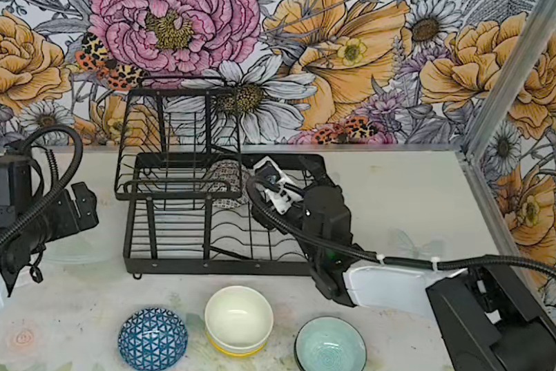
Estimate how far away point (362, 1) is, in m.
1.001
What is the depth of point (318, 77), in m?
1.134
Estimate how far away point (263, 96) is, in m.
1.168
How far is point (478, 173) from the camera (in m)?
1.263
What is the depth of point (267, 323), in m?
0.875
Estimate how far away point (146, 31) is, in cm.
104.2
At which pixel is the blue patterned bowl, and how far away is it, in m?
(152, 340), 0.922 m
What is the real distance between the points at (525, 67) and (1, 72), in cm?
109.0
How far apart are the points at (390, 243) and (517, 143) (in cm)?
35.9
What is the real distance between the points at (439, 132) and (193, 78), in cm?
61.4
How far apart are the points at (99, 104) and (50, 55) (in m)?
0.154
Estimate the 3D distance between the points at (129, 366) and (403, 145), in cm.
85.7
